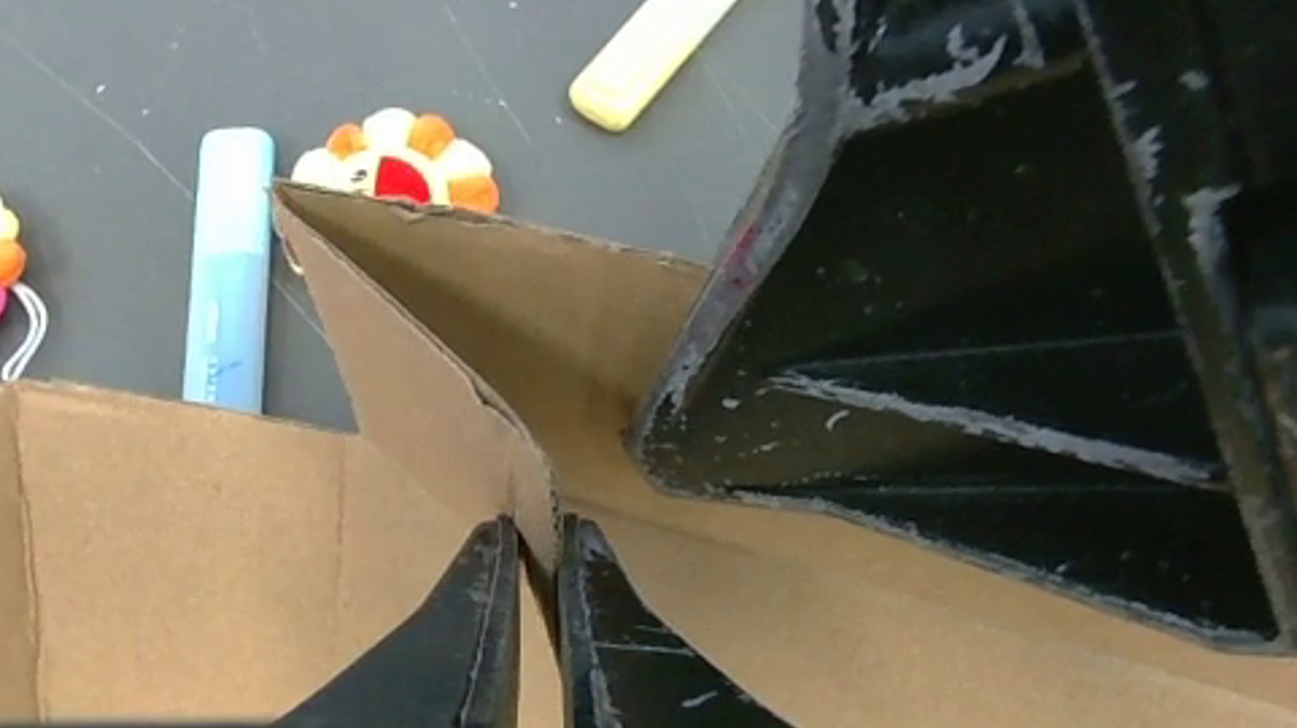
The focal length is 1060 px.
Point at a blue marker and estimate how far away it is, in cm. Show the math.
Pixel: (235, 165)
Opposite edges: (193, 266), (268, 270)
Apparent span = √((268 - 193)² + (270 - 266)²) = 75 px
Real span ≈ 2.3 cm
Depth = focal length · real span / apparent span = 1060 · 2.3 / 75 = 32.5 cm
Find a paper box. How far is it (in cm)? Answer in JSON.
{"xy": [39, 551], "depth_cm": 20.1}
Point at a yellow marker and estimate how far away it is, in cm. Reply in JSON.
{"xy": [667, 31], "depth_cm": 34.9}
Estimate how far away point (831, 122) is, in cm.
7.5
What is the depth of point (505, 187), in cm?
34.6
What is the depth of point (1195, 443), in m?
0.084
